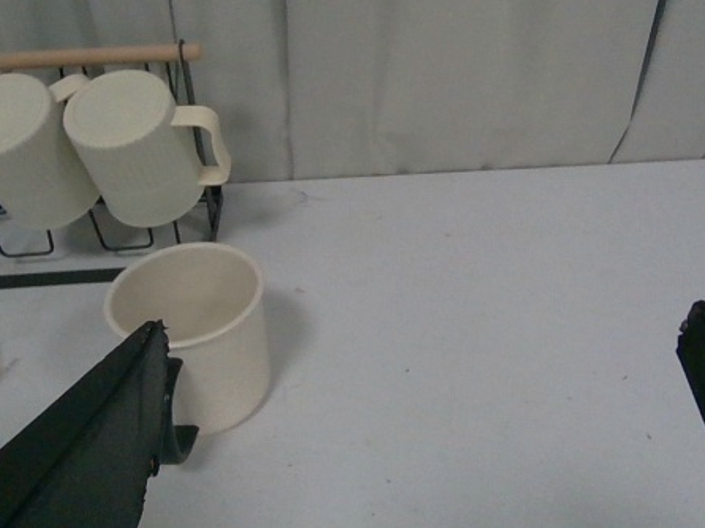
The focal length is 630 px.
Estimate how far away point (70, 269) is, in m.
0.537
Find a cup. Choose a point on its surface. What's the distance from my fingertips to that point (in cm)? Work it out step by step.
Where the fingertips would meet: at (396, 324), depth ≈ 10.0 cm
Cup: at (196, 286), depth ≈ 43.0 cm
Ahead = object depth − fingertip depth = 43.0 − 10.0 = 33.0 cm
Right of the fingertips ≈ -11.0 cm
Down from the fingertips ≈ 4.8 cm
Distance = √(ahead² + right² + down²) = √(33.0² + (-11.0)² + 4.8²) = 35.1 cm
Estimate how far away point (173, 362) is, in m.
0.343
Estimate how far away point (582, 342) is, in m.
0.456
